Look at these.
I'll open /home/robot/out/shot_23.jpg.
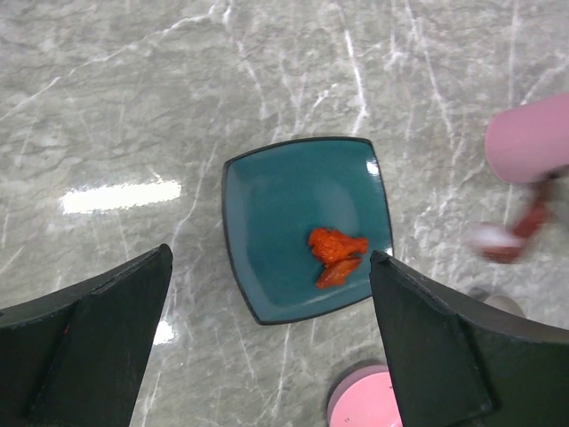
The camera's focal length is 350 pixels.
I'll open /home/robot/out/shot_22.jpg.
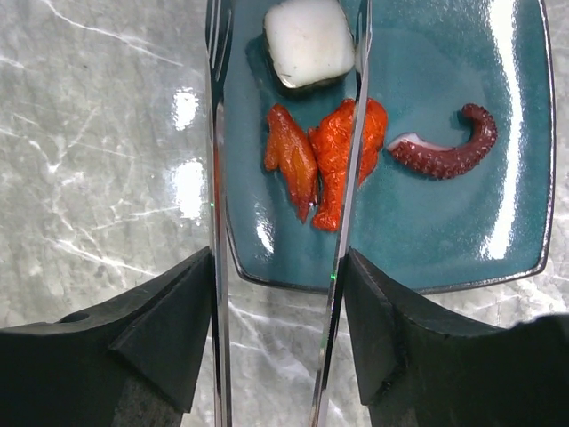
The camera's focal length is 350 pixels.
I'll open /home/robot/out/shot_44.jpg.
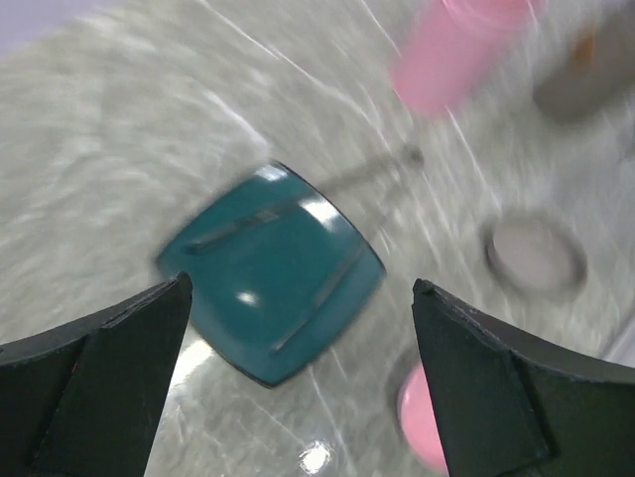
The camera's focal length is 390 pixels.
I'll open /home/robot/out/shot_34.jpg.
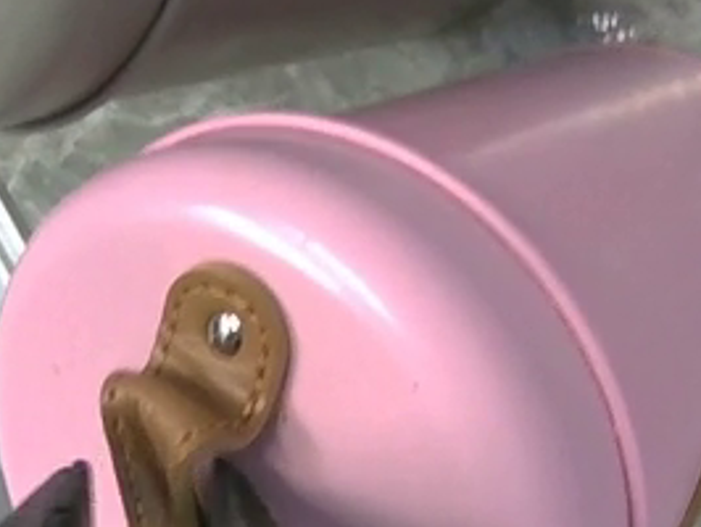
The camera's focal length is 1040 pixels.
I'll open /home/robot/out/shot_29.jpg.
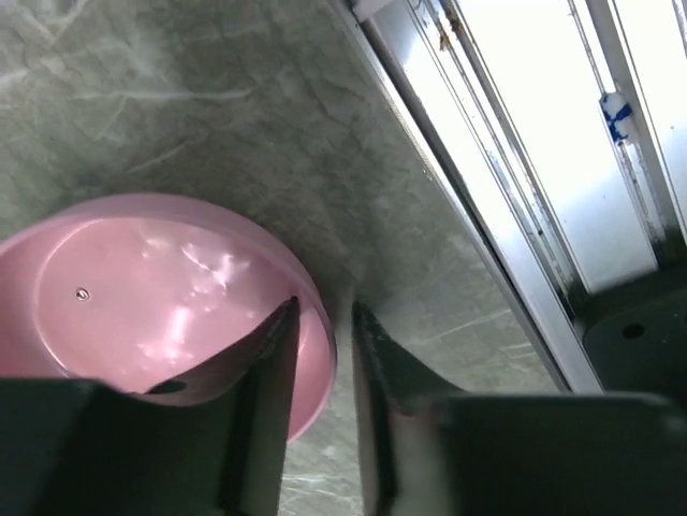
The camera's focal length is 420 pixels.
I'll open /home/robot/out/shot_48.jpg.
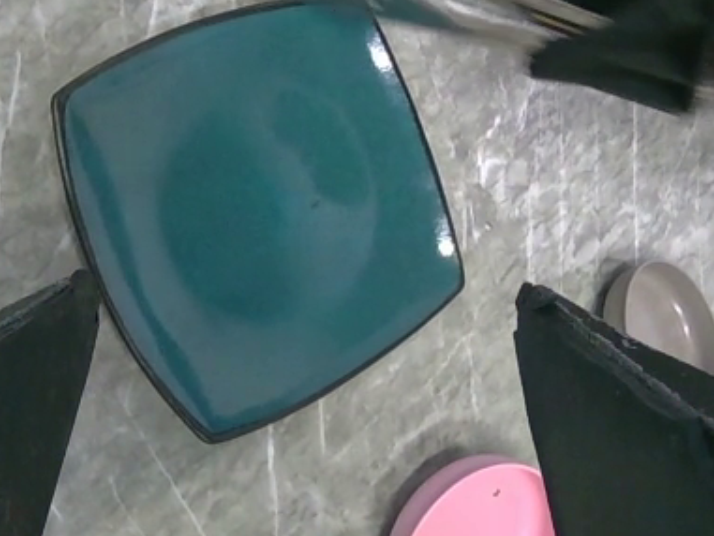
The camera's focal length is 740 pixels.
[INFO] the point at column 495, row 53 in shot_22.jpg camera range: 19.6 cm
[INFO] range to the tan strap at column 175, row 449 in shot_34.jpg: 13.0 cm
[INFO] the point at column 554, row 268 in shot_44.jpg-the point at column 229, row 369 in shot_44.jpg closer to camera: the point at column 229, row 369 in shot_44.jpg
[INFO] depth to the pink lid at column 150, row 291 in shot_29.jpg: 14.3 cm
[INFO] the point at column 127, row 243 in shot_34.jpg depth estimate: 14.2 cm
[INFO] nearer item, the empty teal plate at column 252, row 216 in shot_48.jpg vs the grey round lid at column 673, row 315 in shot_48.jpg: the empty teal plate
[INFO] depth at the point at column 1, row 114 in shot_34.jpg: 15.9 cm
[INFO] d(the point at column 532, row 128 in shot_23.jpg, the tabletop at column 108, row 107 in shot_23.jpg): 47.1 cm
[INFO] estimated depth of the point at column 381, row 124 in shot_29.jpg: 11.7 cm
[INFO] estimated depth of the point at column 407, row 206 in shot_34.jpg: 13.2 cm
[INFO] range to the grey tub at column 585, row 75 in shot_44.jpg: 46.2 cm
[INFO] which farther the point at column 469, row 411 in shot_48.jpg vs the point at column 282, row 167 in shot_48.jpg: the point at column 469, row 411 in shot_48.jpg
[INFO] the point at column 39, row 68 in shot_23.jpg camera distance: 30.8 cm
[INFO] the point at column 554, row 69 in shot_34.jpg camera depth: 22.0 cm
